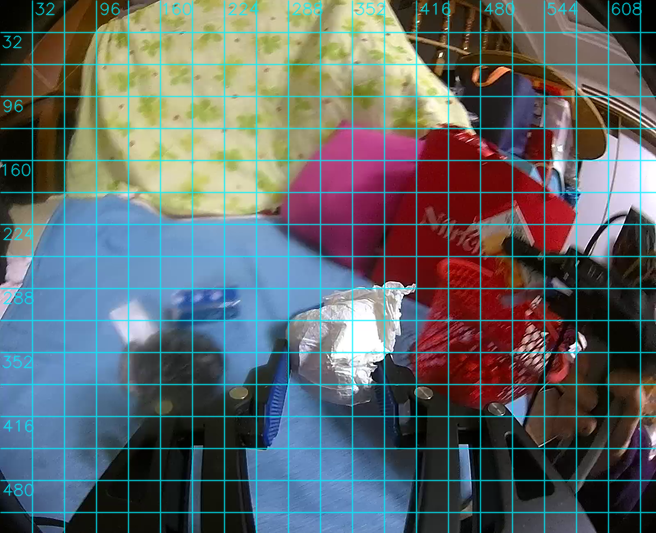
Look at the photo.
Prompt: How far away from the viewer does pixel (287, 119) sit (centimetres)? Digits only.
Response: 76.4

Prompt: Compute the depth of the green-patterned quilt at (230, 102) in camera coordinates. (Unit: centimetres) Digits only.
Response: 69.5

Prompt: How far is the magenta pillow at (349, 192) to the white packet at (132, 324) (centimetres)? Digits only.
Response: 45.8

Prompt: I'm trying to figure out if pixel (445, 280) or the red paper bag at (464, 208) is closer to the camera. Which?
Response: pixel (445, 280)

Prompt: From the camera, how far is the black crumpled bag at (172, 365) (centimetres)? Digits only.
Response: 18.8

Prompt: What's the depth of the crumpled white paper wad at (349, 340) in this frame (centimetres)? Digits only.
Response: 10.3

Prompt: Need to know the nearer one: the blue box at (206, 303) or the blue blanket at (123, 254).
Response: blue box

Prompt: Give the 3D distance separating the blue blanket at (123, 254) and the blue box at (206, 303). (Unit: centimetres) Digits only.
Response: 29.7

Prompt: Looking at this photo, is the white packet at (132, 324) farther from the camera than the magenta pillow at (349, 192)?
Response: no

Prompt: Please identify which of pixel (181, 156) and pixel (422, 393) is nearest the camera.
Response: pixel (422, 393)

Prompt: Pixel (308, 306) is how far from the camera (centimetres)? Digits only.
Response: 38.1

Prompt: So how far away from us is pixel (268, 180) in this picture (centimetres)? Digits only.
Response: 83.3

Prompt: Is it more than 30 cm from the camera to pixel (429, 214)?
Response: yes

